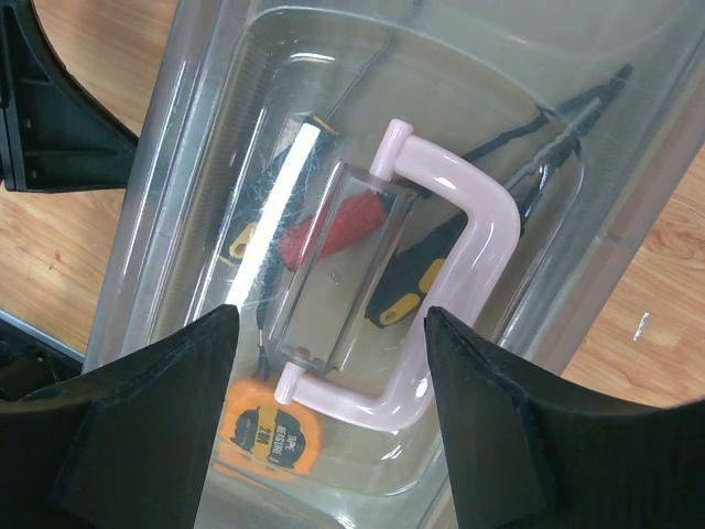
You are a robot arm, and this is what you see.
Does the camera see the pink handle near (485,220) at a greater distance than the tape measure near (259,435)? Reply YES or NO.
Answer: NO
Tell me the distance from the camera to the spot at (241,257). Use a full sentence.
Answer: The distance from the camera to the spot at (241,257) comes out to 0.191 meters.
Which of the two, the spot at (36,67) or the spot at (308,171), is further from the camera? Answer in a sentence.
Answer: In terms of distance to the camera, between the spot at (36,67) and the spot at (308,171) the larger belongs to the spot at (36,67).
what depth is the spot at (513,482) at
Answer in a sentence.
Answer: The spot at (513,482) appears at a camera distance of 0.072 meters.
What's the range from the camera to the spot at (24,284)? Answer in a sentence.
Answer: The spot at (24,284) has a depth from the camera of 0.442 meters.
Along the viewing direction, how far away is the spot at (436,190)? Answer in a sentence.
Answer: The range from the camera to the spot at (436,190) is 0.148 meters.
